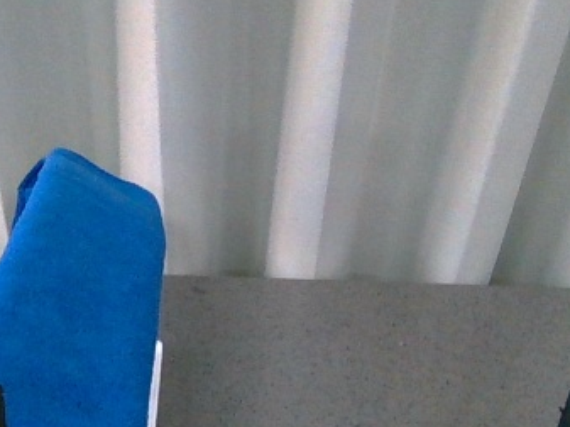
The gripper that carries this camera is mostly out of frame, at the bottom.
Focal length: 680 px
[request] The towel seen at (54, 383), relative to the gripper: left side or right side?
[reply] left
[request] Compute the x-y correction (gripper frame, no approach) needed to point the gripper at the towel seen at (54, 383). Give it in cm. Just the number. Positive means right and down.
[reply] [-8.5, 13.9]
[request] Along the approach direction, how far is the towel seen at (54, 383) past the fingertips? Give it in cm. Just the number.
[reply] 17.8
